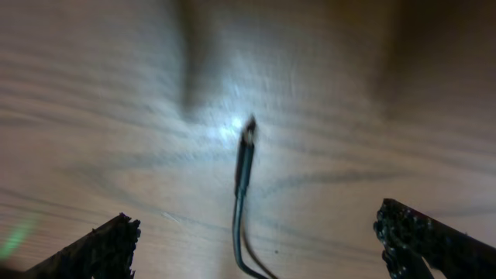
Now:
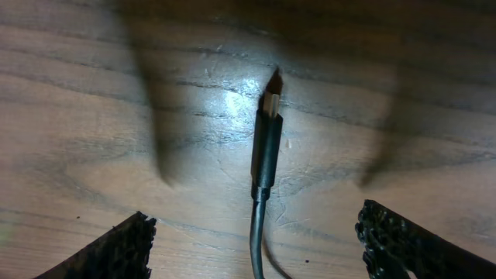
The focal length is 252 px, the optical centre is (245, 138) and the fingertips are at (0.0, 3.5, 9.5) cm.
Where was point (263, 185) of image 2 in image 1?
[242, 188]
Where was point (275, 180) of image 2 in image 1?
[251, 186]
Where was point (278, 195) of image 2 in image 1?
[254, 198]
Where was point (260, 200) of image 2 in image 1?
[239, 202]
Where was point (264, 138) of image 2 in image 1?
[243, 158]
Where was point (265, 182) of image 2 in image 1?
[243, 186]
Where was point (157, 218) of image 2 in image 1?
[164, 212]
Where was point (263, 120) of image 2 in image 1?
[243, 147]
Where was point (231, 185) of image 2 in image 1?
[221, 189]
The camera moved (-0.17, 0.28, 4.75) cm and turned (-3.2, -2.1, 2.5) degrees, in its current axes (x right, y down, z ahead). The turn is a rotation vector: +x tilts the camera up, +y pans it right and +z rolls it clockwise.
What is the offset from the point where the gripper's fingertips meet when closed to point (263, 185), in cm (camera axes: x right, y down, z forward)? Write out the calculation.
Same point in image 1: (242, 188)
Lens distortion: small
With the camera's turn undone = (242, 188) rotated by (3.2, 2.1, -2.5) degrees = (253, 173)
Shift in y = 173 - 185 = -12 px
Pixels from centre = 173 - 138 = 35 px
Depth = (focal length × move down - pixels from centre × move ahead) / shift = (252 × 0.28 - 35 × 4.75) / (-12) = (70.56 - 166.25) / (-12) = -95.69 / (-12) = 8.0 cm
Right of the camera = (x - centre x) × depth / focal length = (263 - 245) × 8.0 / 252 = 0.6 cm
Down from the camera = (y - centre y) × depth / focal length = (185 - 138) × 8.0 / 252 = 1.5 cm
From the fingertips = (right, down, depth) - fingertips = (0.6, 1.5, 8.0) - (0.0, 3.5, 9.5) = (0.6, -2.0, -1.5) cm
If I closed now, would that point be between the fingertips? no
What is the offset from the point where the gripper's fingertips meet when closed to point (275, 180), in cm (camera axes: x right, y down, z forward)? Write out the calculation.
Same point in image 1: (251, 186)
Lens distortion: small
With the camera's turn undone = (251, 186) rotated by (3.2, 2.1, -2.5) degrees = (262, 171)
Shift in x = 262 - 275 = -13 px
Pixels from centre = 262 - 245 = 17 px
Depth = (focal length × move right - pixels from centre × move ahead) / shift = (252 × (-0.17) - 17 × 4.75) / (-13) = (-42.84 - 80.75) / (-13) = -123.59 / (-13) = 9.5 cm
Right of the camera = (x - centre x) × depth / focal length = (275 - 245) × 9.5 / 252 = 1.1 cm
Down from the camera = (y - centre y) × depth / focal length = (180 - 138) × 9.5 / 252 = 1.6 cm
From the fingertips = (right, down, depth) - fingertips = (1.1, 1.6, 9.5) - (0.0, 3.5, 9.5) = (1.1, -1.9, 0.0) cm
If I closed now, would that point be between the fingertips? maybe
